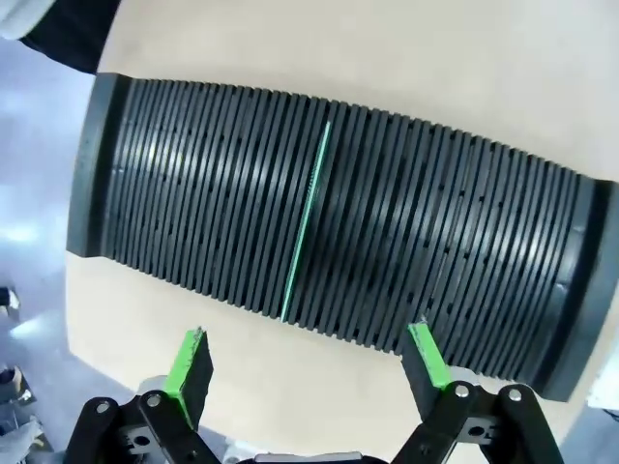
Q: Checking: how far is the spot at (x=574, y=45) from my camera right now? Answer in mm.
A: 217mm
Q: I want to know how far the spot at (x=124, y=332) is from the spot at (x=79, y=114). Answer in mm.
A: 1471mm
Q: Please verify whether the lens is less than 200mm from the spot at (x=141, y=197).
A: no
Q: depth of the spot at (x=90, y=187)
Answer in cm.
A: 28.1cm
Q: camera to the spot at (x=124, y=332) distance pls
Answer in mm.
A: 344mm
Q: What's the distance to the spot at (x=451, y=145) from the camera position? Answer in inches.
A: 9.5in
